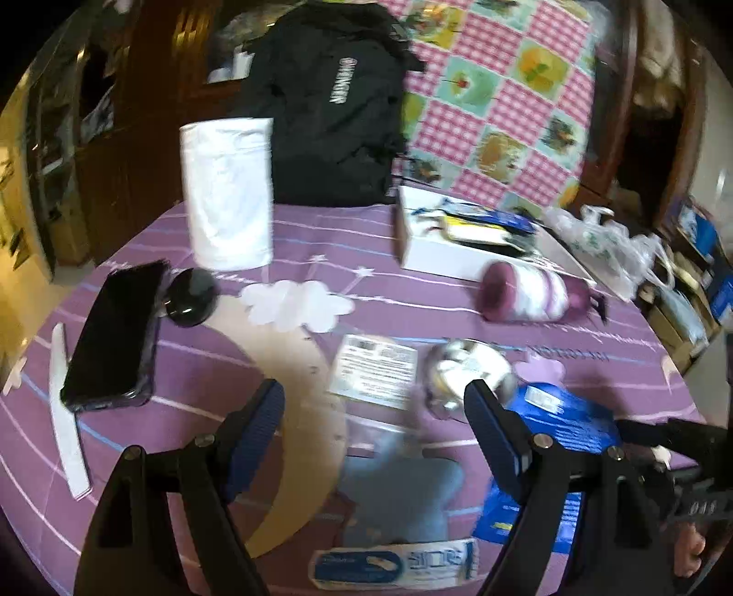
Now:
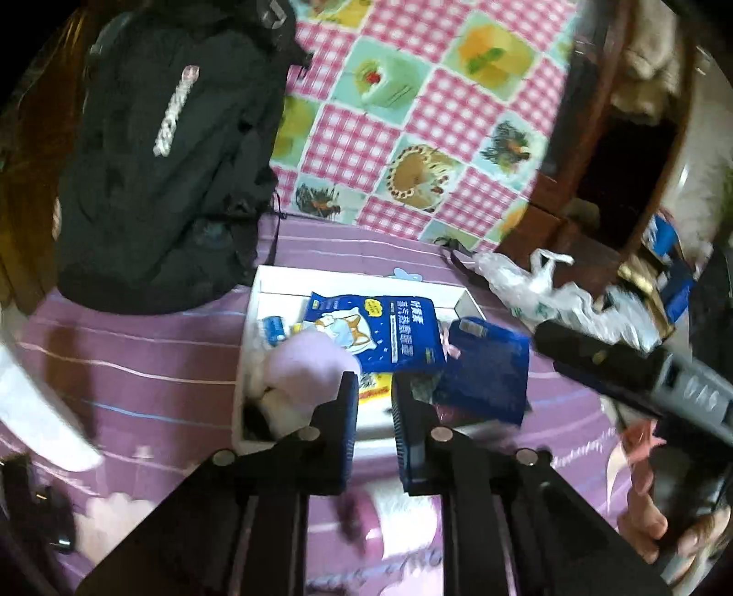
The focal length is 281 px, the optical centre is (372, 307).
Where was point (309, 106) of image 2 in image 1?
[420, 100]
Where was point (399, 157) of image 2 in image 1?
[485, 140]
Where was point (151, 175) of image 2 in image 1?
[333, 113]
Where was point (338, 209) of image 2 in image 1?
[438, 177]
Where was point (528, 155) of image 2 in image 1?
[573, 141]
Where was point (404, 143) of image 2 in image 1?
[487, 130]
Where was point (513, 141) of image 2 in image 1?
[561, 131]
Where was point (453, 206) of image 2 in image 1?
[523, 180]
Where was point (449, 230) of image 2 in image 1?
[520, 201]
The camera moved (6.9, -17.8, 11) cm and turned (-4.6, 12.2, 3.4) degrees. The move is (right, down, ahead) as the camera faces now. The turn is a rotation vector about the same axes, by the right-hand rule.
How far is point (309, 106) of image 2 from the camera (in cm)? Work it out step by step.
In image 1: (420, 100)
Lens distortion: too large to triangulate
Depth ~ 32.9 cm
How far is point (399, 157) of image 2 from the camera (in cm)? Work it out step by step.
In image 1: (485, 140)
Lens distortion: too large to triangulate
Depth ~ 39.3 cm
